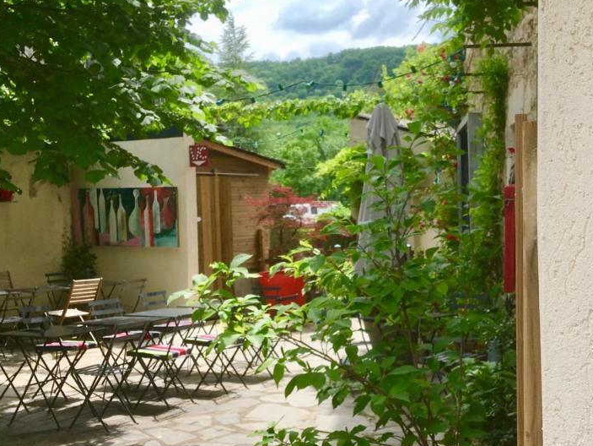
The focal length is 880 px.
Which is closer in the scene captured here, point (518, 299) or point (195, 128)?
point (518, 299)

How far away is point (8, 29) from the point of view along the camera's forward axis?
239 inches

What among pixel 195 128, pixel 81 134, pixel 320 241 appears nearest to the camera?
pixel 81 134

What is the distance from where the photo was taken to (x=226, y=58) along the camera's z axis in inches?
2877

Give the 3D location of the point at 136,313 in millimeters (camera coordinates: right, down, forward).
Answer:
(-1594, 910, 8892)

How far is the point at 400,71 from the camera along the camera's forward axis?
1415cm

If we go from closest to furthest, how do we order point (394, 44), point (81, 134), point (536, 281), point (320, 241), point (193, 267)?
point (536, 281), point (81, 134), point (193, 267), point (320, 241), point (394, 44)

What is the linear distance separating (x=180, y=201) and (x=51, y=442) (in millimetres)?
7495

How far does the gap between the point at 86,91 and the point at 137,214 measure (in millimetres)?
8541

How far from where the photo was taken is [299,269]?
3.72m

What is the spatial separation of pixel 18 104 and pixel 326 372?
3767 mm

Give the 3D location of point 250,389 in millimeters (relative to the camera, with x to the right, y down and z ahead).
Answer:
(-465, 1712, 9010)

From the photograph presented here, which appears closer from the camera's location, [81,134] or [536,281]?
[536,281]

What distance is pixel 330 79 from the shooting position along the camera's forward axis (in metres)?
38.0

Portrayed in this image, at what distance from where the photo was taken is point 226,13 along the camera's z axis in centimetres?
796

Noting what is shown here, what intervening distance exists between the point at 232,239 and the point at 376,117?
23.9 ft

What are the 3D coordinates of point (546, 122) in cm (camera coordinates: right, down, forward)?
(53, -22, 185)

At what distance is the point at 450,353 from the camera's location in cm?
443

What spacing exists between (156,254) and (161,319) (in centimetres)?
667

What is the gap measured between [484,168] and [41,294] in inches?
361

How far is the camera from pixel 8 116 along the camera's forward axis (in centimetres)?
628

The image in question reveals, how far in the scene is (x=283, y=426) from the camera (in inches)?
285

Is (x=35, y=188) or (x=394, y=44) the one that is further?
(x=394, y=44)
